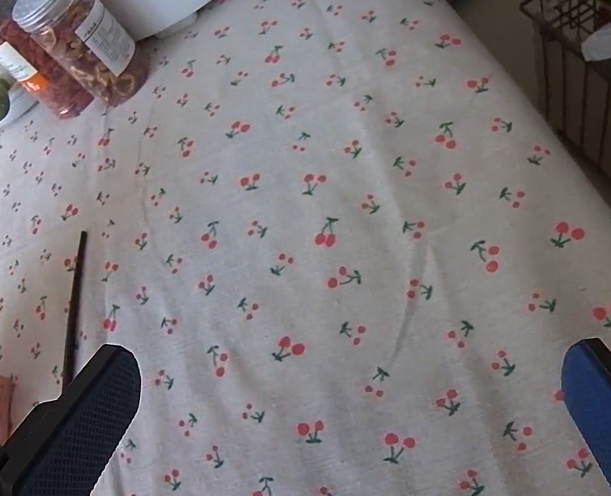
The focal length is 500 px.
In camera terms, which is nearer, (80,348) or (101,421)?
(101,421)

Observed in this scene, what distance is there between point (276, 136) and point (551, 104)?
1.148 ft

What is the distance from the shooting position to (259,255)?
288mm

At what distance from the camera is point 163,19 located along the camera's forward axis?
1.250 ft

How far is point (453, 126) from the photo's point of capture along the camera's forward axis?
10.77 inches

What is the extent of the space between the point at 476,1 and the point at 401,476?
0.728 meters

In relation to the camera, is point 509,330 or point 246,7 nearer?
point 509,330

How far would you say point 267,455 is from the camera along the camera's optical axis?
0.783ft

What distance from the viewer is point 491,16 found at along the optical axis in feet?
2.223

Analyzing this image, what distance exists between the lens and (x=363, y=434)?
0.226 m

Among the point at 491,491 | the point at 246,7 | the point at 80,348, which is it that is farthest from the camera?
the point at 246,7

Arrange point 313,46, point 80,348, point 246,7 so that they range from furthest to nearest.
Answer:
point 246,7 → point 313,46 → point 80,348

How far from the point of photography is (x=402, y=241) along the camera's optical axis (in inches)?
10.16

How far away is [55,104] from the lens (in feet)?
1.305

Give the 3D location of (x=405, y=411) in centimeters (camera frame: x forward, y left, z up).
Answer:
(22.3, -4.5, -7.7)

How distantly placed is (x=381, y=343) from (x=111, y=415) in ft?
0.575

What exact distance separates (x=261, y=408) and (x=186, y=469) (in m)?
0.057

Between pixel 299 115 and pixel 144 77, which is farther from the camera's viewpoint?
pixel 144 77

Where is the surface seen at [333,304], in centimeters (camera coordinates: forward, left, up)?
(25.9, -1.4, -2.9)

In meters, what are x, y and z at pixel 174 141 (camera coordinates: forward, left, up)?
(0.350, 0.095, 0.075)

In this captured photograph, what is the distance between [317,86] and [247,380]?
19.1cm

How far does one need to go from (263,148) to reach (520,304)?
18.5 cm

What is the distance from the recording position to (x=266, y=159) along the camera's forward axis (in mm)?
314
